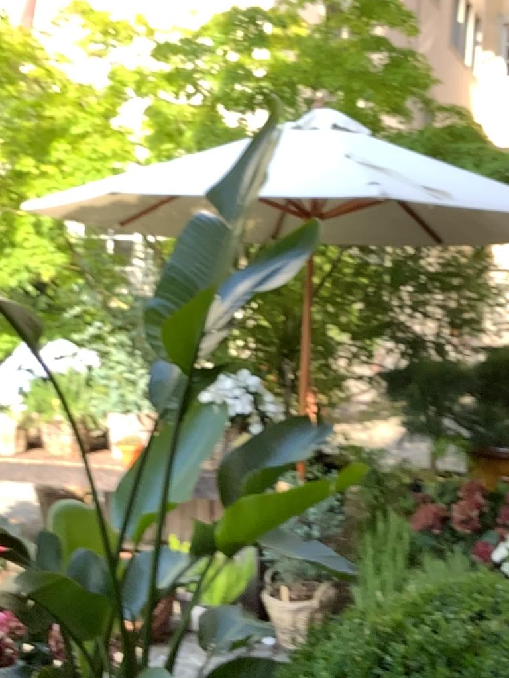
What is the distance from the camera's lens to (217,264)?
7.97 ft

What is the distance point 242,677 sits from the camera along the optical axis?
223 centimetres

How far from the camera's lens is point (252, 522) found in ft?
6.88

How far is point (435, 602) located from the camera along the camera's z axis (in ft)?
6.60

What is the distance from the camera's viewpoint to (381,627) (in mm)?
1910

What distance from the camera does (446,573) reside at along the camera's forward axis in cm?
217

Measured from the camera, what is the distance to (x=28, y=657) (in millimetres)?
2399

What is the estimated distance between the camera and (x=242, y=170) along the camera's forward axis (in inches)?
91.0

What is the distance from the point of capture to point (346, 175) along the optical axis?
3.66 m
